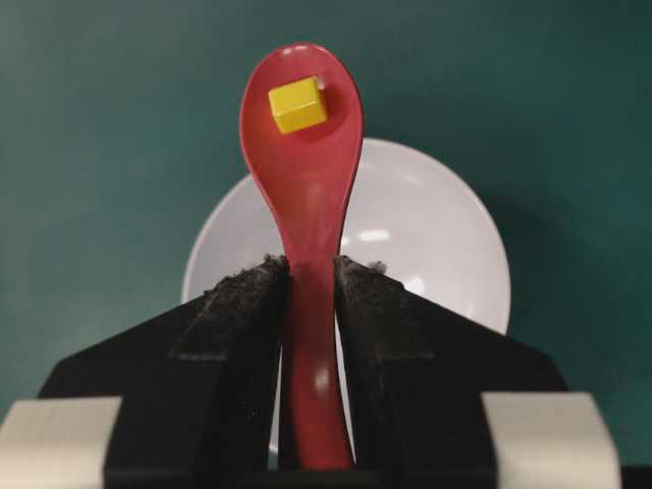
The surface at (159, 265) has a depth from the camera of 41 centimeters.
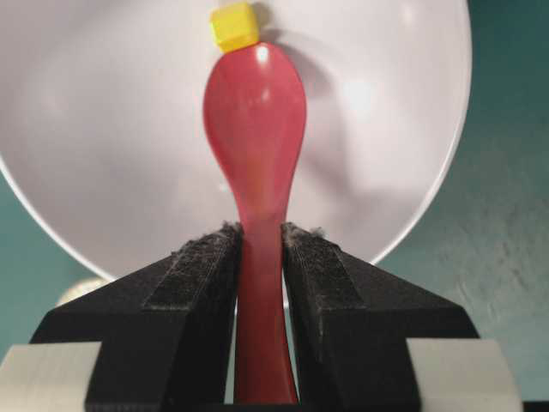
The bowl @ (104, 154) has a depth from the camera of 22 centimeters.
